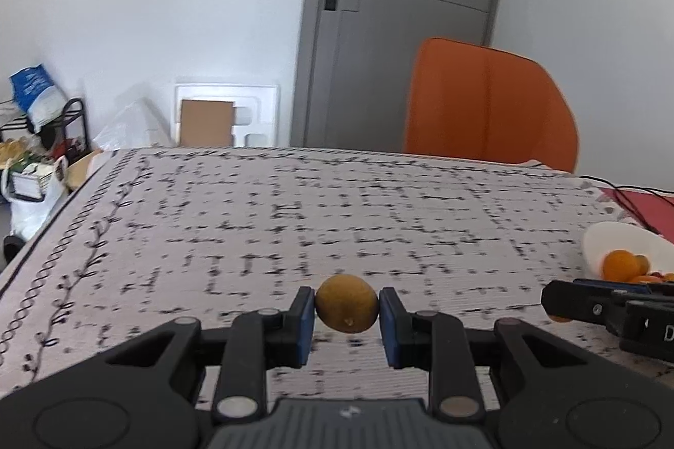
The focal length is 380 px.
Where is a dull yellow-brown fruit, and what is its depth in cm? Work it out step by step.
Location: (346, 303)
Endpoints: (346, 274), (346, 333)
Span in the image = 333 - 274 = 59 px
Actual span ≈ 2.3 cm
Distance = focal length · actual span / span in the image = 380 · 2.3 / 59 = 14.8 cm
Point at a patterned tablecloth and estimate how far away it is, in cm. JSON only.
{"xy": [302, 223], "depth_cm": 32.7}
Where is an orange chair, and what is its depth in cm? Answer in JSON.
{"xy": [488, 103], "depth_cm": 78.4}
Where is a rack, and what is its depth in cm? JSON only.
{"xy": [32, 152], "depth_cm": 120.7}
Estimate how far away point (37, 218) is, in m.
1.13
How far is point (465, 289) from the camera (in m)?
0.28
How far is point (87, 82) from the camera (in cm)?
137.1
